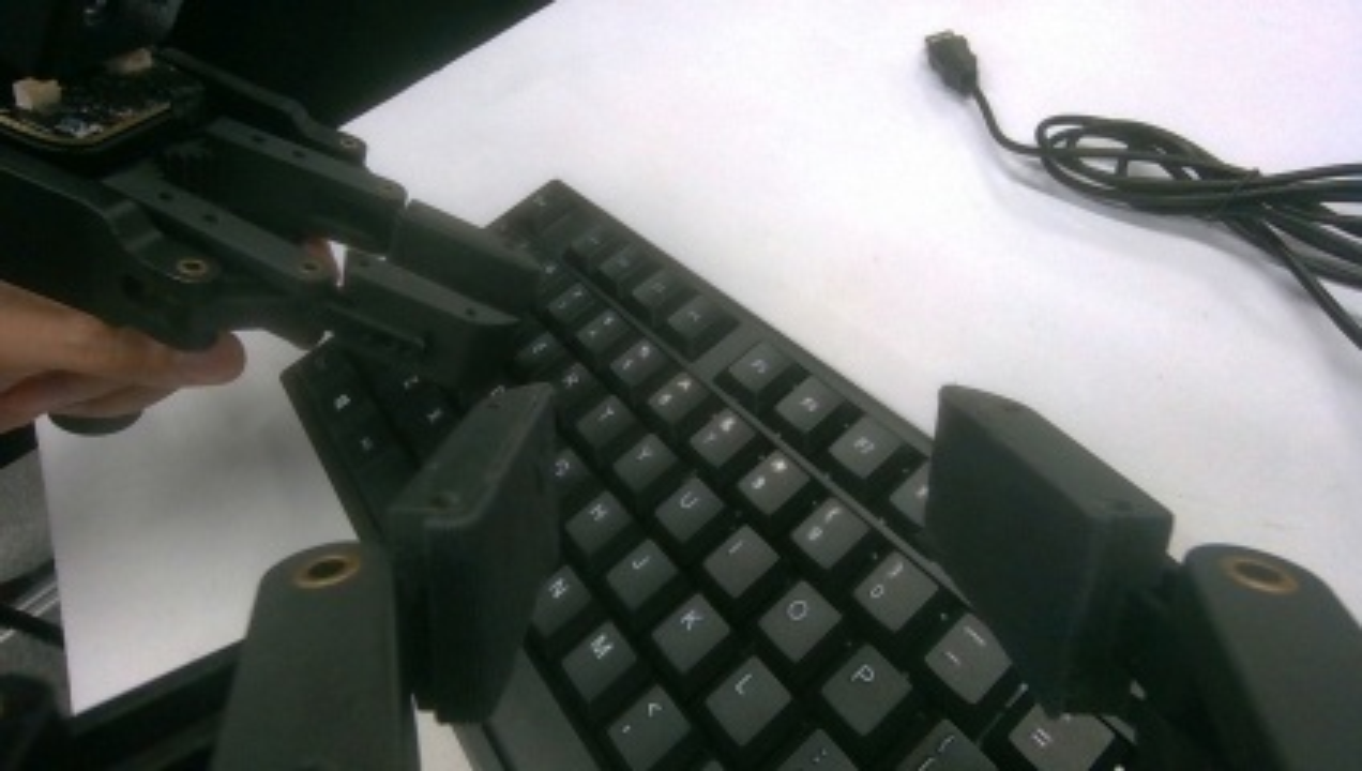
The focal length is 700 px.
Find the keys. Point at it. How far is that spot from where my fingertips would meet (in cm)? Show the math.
Where the fingertips would meet: at (735, 426), depth ≈ 11.2 cm
Keys: at (737, 560), depth ≈ 16.0 cm
Forward = object depth − fingertip depth = 16.0 − 11.2 = 4.8 cm
Right of the fingertips ≈ 0.4 cm
Down from the fingertips ≈ 3.3 cm
Distance = √(forward² + right² + down²) = √(4.8² + 0.4² + 3.3²) = 5.8 cm
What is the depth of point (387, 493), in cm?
20.1
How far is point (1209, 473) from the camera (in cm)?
16.8
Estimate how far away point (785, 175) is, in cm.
27.7
